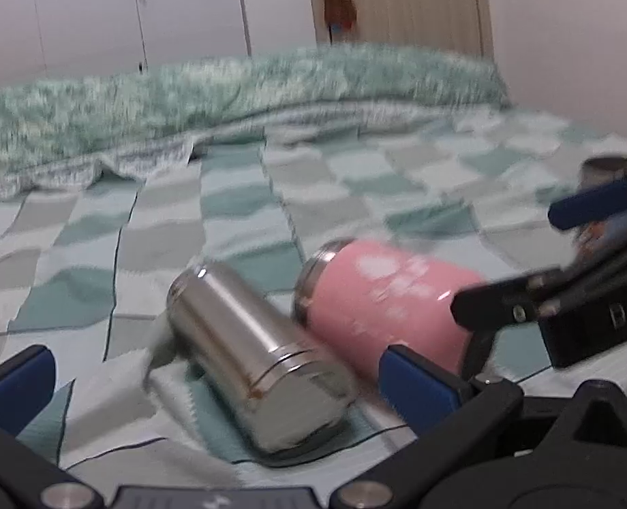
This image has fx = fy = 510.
The offset in depth of pixel (377,139) relative to pixel (351,399) is 63.4 centimeters.
The offset in depth of pixel (85,312) relative to pixel (204,307) is 9.7 centimeters.
The offset in depth of pixel (536,142) relative to pixel (52,492) is 70.9 centimeters.
Looking through the camera, pixel (197,352) is about 30.3 centimeters away.
The distance from pixel (52,492) to pixel (536,142) is 84.4 centimeters.
